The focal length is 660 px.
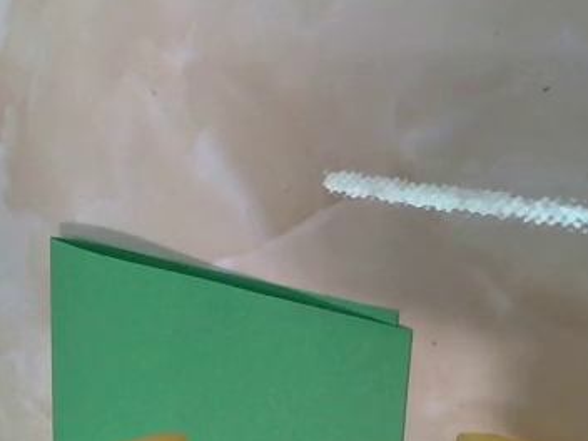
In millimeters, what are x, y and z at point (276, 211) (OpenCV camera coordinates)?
(-3, -2, 122)

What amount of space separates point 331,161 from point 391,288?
24 millimetres

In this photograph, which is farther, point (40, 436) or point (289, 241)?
point (40, 436)

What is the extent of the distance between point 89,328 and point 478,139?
0.11m

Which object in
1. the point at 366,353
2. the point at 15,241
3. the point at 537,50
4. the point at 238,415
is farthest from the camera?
the point at 15,241

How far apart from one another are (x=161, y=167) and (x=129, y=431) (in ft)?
0.21

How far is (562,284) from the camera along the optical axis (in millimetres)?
93

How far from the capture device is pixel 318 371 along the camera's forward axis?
0.393 feet

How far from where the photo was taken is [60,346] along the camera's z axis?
0.17 m

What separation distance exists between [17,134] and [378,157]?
4.13 inches

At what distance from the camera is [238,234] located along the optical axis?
12.8 cm

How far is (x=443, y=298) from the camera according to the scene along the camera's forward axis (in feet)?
0.34

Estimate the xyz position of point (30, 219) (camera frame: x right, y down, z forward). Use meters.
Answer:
(-0.067, 0.000, 0.170)

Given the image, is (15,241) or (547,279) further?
(15,241)

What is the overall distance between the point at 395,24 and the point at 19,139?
4.28 inches

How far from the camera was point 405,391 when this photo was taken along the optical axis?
0.359 feet

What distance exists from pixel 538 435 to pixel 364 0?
2.87 inches

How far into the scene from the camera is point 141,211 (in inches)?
5.67

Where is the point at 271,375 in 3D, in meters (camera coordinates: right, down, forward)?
(-0.004, 0.030, 0.127)

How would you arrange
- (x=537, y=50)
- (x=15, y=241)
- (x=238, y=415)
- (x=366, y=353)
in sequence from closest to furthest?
(x=537, y=50), (x=366, y=353), (x=238, y=415), (x=15, y=241)

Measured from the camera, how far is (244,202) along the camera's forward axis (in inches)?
4.96

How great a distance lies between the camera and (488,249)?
98 mm

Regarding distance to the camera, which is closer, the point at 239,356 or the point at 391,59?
the point at 391,59
